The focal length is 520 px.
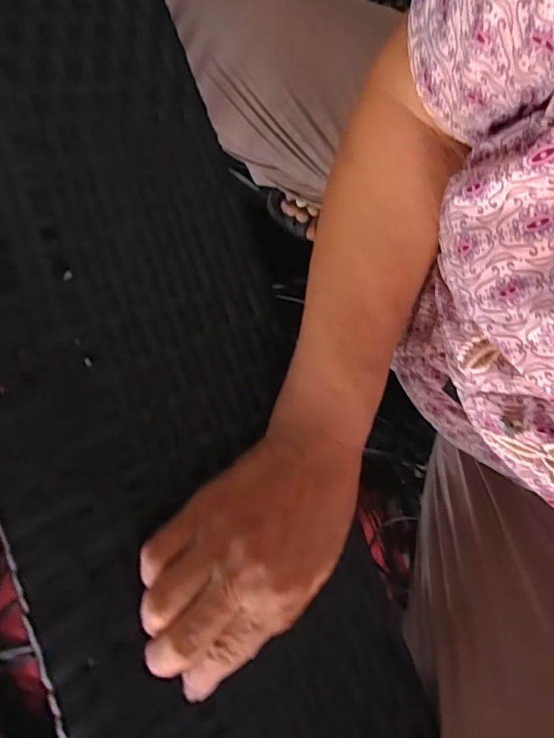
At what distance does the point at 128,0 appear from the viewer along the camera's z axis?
0.355 metres

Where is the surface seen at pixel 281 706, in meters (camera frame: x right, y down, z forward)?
(0.010, 0.184, 0.330)

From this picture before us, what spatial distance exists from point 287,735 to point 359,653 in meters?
0.057

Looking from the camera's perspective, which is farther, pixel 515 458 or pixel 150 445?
pixel 150 445

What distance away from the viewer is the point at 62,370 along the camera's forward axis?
314mm

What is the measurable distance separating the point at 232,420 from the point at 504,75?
24.7 cm

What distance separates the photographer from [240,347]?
34.8 centimetres

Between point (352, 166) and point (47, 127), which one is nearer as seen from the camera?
point (352, 166)

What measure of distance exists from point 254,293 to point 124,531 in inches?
6.26

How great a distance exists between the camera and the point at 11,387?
1.005 ft

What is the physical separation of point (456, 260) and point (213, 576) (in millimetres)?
197

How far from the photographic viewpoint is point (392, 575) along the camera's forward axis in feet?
2.524

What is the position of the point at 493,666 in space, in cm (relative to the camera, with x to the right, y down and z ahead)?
(15.1, 19.2, 36.0)

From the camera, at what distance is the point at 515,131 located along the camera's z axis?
0.641 feet

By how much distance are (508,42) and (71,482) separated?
0.304 m

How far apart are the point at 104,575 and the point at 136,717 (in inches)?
2.76

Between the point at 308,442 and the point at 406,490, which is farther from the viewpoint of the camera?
the point at 406,490

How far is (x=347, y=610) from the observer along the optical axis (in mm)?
349

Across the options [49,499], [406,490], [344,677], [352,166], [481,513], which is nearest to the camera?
[352,166]

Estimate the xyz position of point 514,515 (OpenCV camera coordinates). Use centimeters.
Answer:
(19.0, 10.8, 39.9)

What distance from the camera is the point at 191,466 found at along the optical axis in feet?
1.083

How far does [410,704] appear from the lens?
1.161 ft

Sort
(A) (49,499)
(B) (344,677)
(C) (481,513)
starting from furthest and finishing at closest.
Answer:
1. (C) (481,513)
2. (B) (344,677)
3. (A) (49,499)
